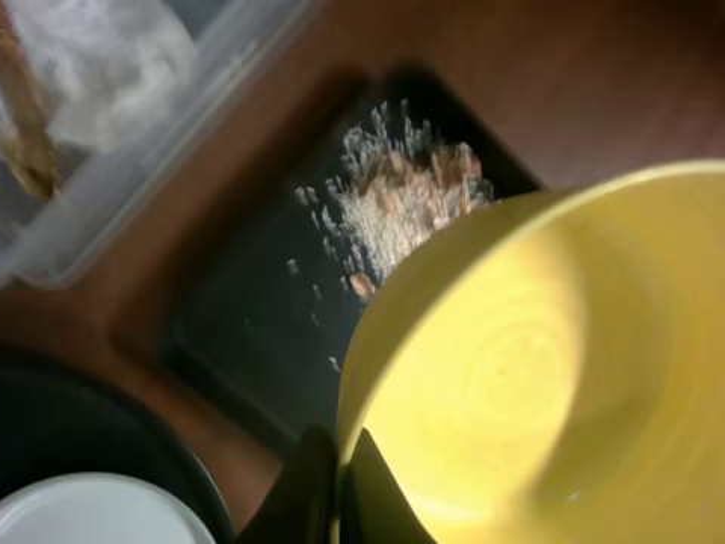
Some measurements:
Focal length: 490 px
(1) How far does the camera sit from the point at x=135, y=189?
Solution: Maybe 33.5 centimeters.
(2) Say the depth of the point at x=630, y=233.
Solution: It's about 12.2 centimeters away.
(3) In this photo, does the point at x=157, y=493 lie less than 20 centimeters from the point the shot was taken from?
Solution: no
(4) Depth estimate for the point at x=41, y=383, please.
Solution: Looks like 32.3 centimeters.
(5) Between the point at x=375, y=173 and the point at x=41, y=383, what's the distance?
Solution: The distance is about 28.1 centimeters.
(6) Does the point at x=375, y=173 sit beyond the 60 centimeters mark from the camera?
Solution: no
